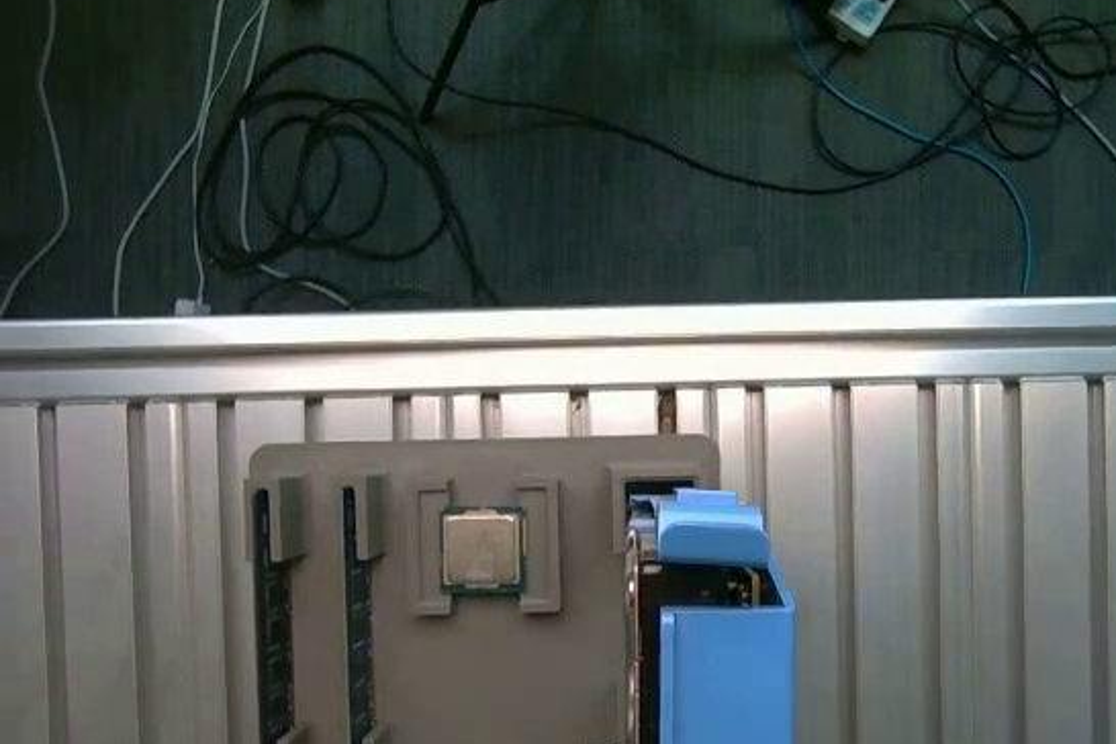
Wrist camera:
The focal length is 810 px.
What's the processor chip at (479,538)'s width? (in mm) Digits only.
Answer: 34
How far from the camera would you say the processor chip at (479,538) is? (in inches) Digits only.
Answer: 13.6
